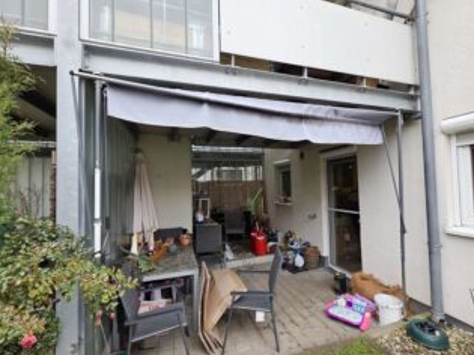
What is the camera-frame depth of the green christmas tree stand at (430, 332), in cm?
205.5
